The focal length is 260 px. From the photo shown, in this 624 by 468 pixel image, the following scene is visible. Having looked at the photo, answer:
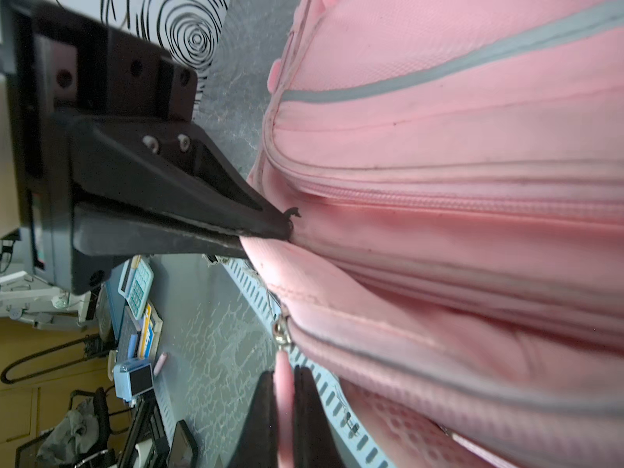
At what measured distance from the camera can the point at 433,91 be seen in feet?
0.37

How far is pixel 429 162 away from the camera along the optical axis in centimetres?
9.6

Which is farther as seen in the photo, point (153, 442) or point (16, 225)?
point (153, 442)

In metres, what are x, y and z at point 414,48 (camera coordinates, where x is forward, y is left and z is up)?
(0.131, -0.048, 0.083)

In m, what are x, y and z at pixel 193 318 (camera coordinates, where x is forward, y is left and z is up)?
(0.480, 0.229, -0.152)

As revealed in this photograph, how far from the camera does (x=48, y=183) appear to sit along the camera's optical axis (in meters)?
0.08

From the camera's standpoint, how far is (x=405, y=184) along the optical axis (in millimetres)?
96

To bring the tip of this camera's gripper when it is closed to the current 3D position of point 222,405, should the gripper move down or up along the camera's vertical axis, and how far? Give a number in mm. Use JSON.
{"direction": "down", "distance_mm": 202}

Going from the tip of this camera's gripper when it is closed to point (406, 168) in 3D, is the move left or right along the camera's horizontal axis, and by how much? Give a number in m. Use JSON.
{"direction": "right", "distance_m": 0.045}

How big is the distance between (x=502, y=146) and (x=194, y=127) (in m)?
0.12

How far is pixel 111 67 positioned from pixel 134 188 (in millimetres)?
45

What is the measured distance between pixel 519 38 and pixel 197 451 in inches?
23.56

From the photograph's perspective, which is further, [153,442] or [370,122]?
[153,442]

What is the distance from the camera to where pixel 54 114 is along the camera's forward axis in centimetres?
7.5

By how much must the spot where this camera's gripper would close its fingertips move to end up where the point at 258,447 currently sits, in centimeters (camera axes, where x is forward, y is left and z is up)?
(-3.5, 0.1, 0.5)

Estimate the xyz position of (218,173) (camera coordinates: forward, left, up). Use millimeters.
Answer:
(118, 44, 27)

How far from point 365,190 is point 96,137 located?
0.10 metres

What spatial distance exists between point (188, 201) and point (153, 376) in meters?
0.64

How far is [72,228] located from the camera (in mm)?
87

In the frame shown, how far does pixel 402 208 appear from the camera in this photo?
100 mm

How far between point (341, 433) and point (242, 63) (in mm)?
528

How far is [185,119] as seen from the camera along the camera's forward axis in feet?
0.41

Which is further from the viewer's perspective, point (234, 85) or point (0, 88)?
point (234, 85)

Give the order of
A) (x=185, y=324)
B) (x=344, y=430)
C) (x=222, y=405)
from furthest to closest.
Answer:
(x=185, y=324)
(x=222, y=405)
(x=344, y=430)

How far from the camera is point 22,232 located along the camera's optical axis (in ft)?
0.29

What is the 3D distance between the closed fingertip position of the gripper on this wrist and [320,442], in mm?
36

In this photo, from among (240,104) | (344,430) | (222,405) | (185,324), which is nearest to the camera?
(344,430)
